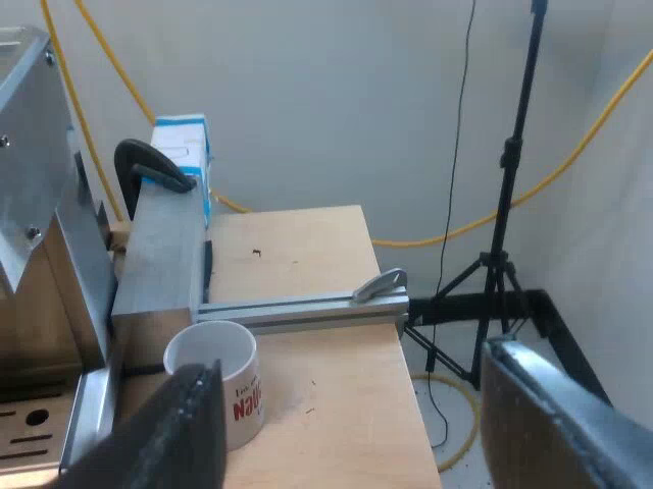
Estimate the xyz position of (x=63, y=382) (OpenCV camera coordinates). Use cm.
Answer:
(-25.0, 11.7, 57.9)

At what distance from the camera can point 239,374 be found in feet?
1.752

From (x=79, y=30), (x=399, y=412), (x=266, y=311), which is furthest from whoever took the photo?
(x=79, y=30)

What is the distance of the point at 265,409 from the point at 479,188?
1096 mm

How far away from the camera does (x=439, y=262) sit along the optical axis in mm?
1704

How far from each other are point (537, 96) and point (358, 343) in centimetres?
97.0

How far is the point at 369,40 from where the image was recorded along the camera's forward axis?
1.312 metres

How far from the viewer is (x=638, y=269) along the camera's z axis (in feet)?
4.379

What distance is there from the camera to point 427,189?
155.9 cm

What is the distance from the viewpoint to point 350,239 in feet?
2.836

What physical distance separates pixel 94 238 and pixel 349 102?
89.0 cm

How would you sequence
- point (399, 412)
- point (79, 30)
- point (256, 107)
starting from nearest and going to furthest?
1. point (399, 412)
2. point (79, 30)
3. point (256, 107)

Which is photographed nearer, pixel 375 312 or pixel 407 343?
pixel 375 312

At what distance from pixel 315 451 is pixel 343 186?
1006 mm

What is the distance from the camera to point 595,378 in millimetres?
1532

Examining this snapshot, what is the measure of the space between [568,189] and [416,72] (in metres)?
0.527

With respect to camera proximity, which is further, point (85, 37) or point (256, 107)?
point (256, 107)

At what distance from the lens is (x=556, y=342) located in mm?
1714

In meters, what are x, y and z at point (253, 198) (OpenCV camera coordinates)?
(-0.199, -0.139, 1.506)

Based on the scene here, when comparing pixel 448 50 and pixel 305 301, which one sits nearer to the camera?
pixel 305 301

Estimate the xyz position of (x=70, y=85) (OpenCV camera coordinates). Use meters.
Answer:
(-0.536, -0.346, 1.272)

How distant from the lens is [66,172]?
1.816ft

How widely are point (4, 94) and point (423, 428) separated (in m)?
0.452
